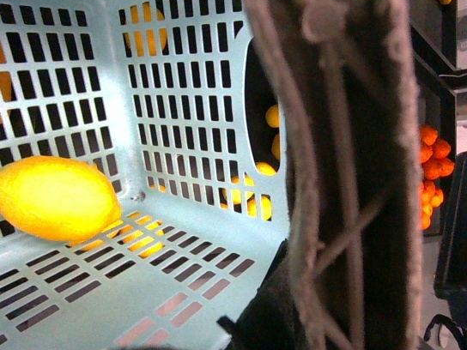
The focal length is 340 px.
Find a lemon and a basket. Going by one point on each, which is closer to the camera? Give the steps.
Lemon: at (56, 198), depth: about 24.9 cm
Basket: at (124, 87), depth: about 31.5 cm
Compare the depths: 24.9 < 31.5
Closer to the camera: lemon
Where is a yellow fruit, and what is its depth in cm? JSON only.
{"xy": [251, 207], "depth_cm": 29.8}
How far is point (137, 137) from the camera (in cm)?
33.3
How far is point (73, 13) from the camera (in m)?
0.28
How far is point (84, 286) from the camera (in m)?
0.25
